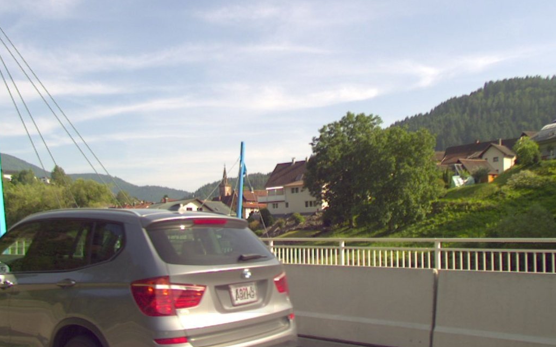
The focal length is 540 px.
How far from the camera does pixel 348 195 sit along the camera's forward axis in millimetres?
76594

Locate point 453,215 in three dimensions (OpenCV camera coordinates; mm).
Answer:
(22872, 5499, 72525)

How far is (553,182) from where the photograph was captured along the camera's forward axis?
7110cm

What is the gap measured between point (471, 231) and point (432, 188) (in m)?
15.5

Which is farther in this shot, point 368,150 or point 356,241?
point 356,241

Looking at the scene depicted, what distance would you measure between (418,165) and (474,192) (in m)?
11.4

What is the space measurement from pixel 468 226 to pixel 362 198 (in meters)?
13.9

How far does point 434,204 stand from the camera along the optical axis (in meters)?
71.2

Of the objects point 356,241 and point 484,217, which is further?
point 356,241

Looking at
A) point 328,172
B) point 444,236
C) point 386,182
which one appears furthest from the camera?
point 328,172

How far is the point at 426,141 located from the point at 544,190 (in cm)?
1538

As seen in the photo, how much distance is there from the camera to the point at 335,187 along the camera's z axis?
78904mm

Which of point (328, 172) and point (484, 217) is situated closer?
point (484, 217)

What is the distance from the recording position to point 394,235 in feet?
248

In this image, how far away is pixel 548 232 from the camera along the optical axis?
4744 centimetres

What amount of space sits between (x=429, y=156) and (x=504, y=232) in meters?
19.4

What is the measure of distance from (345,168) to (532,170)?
80.4ft

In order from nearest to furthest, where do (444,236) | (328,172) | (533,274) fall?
(533,274) < (444,236) < (328,172)

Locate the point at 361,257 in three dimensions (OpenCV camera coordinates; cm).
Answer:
(53, 53, 344)

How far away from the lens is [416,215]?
73900 mm

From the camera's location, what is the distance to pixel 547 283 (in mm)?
5350

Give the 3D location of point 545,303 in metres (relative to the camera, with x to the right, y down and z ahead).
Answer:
(2.55, 1.22, 5.29)

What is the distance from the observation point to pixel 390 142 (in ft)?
240
